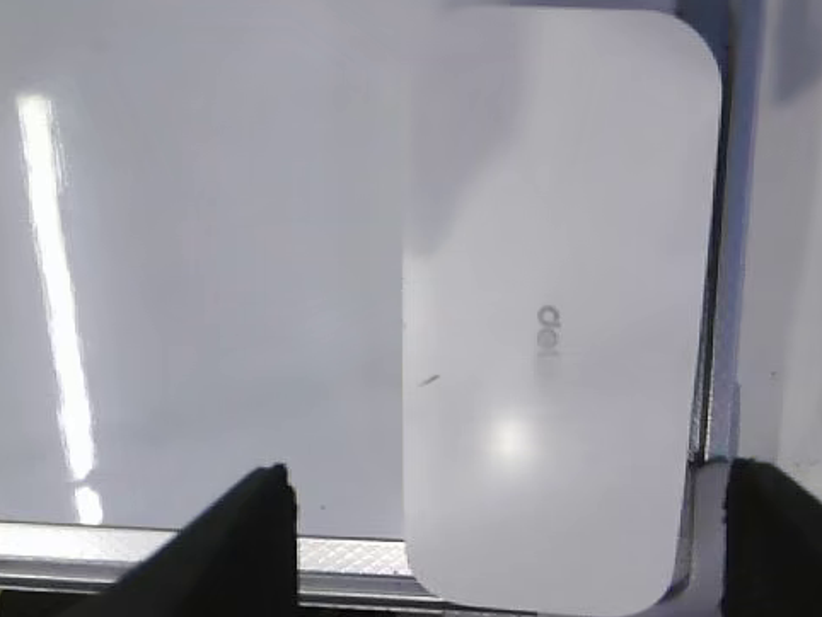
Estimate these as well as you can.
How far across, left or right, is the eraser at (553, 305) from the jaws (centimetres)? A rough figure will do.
1 right
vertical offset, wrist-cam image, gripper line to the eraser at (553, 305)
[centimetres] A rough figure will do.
1 up
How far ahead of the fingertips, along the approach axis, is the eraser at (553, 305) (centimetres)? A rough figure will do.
6
